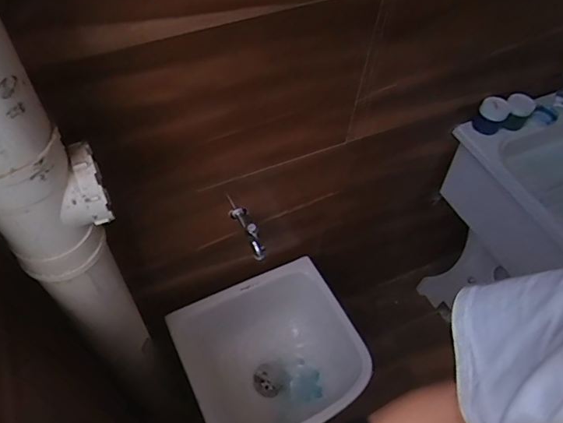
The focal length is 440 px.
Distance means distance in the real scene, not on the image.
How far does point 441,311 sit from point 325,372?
2.261 ft

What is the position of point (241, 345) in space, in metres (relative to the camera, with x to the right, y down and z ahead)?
(-0.108, 0.359, 1.155)

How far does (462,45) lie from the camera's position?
3.424 feet

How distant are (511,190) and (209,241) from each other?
659 mm

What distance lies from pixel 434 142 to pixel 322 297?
46.2cm

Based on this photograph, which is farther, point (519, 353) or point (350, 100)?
point (350, 100)

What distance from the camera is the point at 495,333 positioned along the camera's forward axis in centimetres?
36.7

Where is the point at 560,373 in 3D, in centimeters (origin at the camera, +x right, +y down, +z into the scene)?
(16.7, 9.8, 27.4)

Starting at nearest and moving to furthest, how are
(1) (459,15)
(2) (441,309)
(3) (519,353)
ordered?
(3) (519,353) → (1) (459,15) → (2) (441,309)

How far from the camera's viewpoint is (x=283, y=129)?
0.844 m

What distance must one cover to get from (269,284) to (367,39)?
0.622m

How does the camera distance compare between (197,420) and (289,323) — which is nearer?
(197,420)

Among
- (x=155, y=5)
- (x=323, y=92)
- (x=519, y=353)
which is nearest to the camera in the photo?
(x=519, y=353)

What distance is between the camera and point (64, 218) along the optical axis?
0.499 m

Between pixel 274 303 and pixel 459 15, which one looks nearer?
pixel 459 15

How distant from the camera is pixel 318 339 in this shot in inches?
46.30

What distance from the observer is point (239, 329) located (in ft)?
3.733

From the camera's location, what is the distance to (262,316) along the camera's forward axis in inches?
45.24

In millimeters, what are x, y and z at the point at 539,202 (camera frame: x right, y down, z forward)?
(539, -16, 970)

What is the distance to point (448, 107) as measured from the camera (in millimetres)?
999

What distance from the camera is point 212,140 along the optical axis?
2.527ft

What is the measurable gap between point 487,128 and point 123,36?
2.779ft

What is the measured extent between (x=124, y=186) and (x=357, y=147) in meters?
0.502
